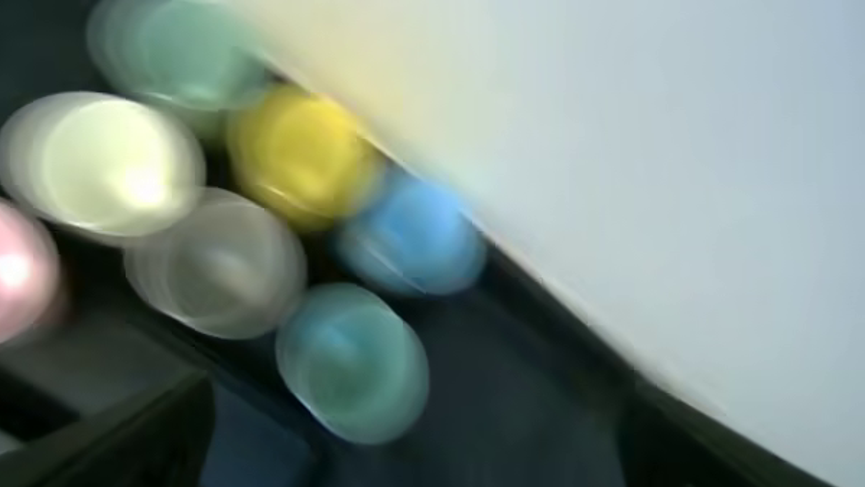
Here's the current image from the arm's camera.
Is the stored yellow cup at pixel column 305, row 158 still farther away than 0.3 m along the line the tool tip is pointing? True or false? False
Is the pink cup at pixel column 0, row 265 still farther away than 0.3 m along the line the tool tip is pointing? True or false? False
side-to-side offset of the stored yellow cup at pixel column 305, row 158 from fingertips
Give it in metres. 0.069 m to the left.
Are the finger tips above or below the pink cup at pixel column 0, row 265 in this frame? In the frame, the finger tips are below the pink cup at pixel column 0, row 265.
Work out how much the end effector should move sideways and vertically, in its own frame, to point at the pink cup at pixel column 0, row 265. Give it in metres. The gripper should go 0.195 m to the left and 0.026 m down.
